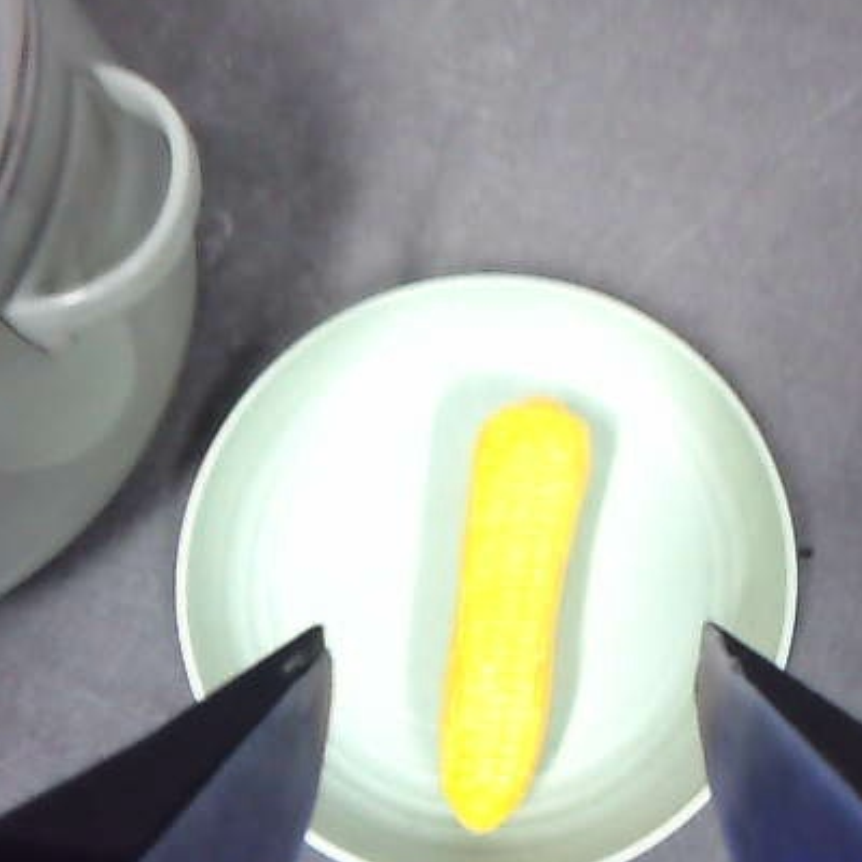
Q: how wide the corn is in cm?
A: Around 3.4 centimetres
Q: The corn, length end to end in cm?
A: Around 13.6 centimetres
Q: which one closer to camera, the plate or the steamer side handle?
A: The steamer side handle
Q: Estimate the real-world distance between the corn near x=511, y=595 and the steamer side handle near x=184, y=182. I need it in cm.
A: Around 14.9 centimetres
